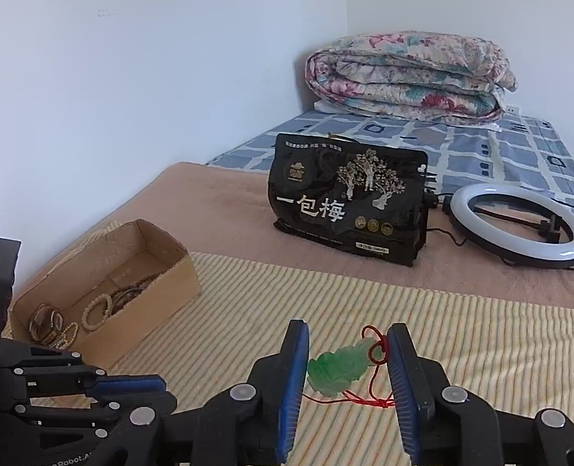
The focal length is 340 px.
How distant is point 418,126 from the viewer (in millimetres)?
1019

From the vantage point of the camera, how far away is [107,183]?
66.2 cm

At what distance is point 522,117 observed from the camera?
45.14 inches

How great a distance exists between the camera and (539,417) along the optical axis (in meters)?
0.052

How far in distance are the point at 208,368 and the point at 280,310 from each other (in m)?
0.110

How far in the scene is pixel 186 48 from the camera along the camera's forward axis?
0.738 metres

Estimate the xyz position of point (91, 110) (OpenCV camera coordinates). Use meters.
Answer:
(-0.416, -0.251, 0.579)

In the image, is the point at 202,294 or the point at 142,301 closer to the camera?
the point at 142,301

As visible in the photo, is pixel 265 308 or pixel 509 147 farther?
pixel 509 147

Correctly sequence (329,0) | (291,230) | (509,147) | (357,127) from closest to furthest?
(291,230) < (509,147) < (357,127) < (329,0)

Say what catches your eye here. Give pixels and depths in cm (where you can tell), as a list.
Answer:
- folded quilt (406, 83): 102.5 cm
- green jade pendant (341, 369): 11.4 cm
- box (155, 302): 36.7 cm
- ring light (520, 233)

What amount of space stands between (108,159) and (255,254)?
0.432 meters

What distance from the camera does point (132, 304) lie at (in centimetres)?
33.9

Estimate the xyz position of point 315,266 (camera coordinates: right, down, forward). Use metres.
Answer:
(0.038, 0.045, 0.449)

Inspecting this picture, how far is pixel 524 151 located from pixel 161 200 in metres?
0.994

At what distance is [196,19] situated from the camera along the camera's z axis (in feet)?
2.380

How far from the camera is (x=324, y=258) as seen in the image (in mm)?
462

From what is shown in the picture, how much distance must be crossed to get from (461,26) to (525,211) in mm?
1152
